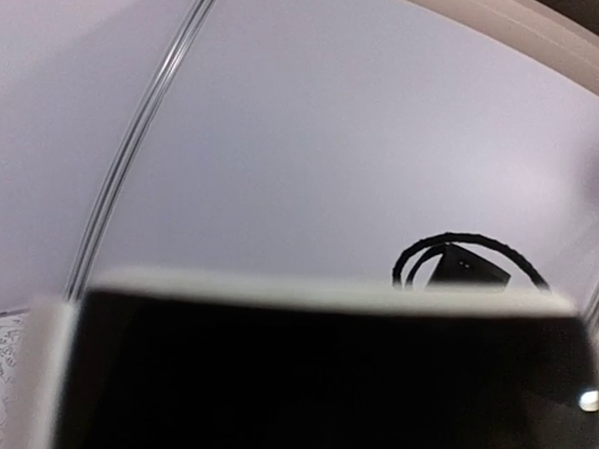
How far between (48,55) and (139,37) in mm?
225

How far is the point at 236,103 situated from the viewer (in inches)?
32.74

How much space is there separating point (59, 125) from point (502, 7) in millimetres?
2127

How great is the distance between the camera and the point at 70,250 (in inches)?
32.81

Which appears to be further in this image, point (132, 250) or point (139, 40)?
point (132, 250)

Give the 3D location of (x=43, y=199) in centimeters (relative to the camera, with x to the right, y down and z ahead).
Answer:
(-48.9, -4.7, 69.3)

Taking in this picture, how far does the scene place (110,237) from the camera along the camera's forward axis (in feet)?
2.911

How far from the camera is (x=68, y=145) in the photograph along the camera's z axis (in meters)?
0.702

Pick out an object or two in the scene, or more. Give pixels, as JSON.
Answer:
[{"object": "black cable", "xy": [450, 237]}, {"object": "remote control", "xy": [326, 289]}]

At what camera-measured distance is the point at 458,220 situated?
74.4 cm

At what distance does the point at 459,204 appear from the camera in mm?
744

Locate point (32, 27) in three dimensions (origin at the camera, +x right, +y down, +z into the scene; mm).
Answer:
(-406, -297, 494)

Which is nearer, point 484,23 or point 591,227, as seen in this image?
point 591,227

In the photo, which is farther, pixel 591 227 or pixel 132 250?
pixel 132 250

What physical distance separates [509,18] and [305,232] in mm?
1840

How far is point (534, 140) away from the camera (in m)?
0.714

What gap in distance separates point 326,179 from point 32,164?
21.65 inches

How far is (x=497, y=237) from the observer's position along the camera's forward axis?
0.729m
